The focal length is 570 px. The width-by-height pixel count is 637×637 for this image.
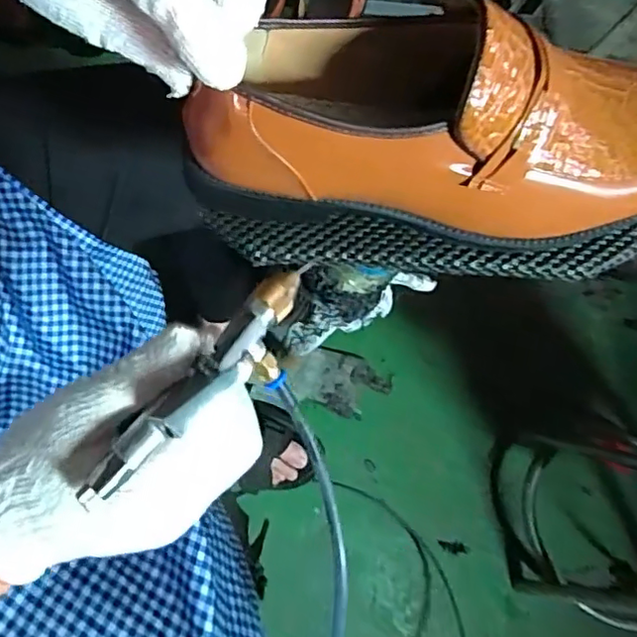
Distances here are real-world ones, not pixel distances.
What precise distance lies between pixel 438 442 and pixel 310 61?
0.788m

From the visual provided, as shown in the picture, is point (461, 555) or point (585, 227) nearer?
point (585, 227)

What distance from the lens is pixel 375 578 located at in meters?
0.946

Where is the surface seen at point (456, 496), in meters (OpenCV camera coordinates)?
(0.189, 0.251, 0.983)

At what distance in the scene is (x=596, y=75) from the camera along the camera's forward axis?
29.6cm

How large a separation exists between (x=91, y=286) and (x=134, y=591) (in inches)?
8.97

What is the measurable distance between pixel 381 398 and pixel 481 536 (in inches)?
9.19

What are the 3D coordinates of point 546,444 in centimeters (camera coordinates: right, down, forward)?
(30.9, 16.4, 95.7)

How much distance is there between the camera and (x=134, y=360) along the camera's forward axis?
0.770ft

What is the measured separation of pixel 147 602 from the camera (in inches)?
17.17

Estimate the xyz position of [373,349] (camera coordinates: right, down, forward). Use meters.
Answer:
(0.079, 0.039, 1.003)

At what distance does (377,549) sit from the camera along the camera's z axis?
3.128 ft

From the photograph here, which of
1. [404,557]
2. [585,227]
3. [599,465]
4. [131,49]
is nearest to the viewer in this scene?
[131,49]

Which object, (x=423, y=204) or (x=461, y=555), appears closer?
(x=423, y=204)

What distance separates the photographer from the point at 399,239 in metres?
0.318

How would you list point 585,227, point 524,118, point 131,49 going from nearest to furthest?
point 131,49 → point 524,118 → point 585,227

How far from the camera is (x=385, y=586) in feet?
3.094

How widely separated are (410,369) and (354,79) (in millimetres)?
744

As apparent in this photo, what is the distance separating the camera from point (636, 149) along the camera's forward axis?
297mm

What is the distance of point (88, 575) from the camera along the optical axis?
42.9 cm

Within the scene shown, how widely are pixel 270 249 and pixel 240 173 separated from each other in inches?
2.04

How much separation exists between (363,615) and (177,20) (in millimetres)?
907

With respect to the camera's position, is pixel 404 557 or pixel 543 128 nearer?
pixel 543 128
